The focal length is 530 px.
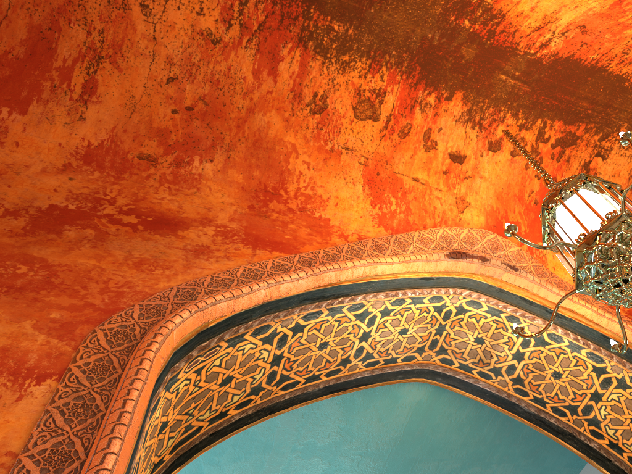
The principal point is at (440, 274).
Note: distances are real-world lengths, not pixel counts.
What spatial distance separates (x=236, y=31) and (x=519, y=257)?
2561 mm

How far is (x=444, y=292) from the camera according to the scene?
12.9 ft

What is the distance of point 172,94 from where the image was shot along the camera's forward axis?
3.44 metres

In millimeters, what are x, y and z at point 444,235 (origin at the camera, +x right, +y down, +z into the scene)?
(9, -288, 3862)

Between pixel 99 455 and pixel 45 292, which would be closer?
pixel 99 455

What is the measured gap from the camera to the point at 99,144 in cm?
317

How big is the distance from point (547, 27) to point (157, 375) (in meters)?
3.19

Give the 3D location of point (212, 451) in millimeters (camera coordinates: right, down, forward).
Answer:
(-1937, 1508, 4485)

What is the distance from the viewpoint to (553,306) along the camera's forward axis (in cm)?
400

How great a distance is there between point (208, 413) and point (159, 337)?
991 mm

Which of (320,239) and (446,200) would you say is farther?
(446,200)

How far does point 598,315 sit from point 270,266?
239cm

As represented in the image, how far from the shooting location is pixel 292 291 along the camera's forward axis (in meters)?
2.91

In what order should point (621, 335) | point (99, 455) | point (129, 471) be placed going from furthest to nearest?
1. point (621, 335)
2. point (129, 471)
3. point (99, 455)

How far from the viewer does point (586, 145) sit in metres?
4.51

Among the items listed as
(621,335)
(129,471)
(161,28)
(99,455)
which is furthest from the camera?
(621,335)

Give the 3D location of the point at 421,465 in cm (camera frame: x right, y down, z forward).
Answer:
(-18, 188, 518)

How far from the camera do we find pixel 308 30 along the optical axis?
3.58 meters

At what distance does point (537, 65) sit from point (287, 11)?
1.82 m

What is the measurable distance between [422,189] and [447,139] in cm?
46

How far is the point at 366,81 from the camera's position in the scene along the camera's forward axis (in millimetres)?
3836

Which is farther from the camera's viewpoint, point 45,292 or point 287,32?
point 287,32

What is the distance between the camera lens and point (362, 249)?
11.5 ft
